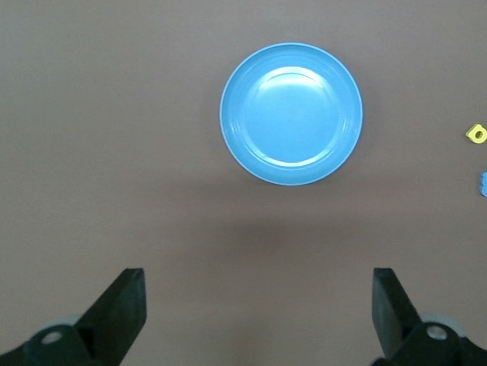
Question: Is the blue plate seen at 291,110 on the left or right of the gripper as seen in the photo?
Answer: right

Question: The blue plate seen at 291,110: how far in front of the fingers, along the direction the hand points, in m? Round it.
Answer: 0.40

